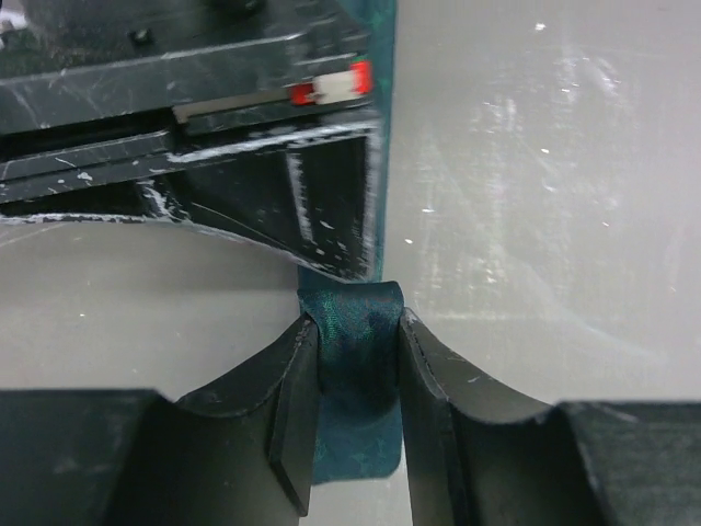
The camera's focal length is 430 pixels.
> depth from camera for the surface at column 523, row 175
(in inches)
Maybe 7.5 inches.
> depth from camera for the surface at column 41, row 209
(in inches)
Maybe 4.3 inches.
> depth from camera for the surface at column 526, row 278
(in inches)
Maybe 7.6 inches.
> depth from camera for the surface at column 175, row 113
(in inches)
Maybe 4.0 inches.
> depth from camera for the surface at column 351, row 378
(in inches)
Maybe 5.4 inches.
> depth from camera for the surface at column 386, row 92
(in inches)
Maybe 7.5 inches.
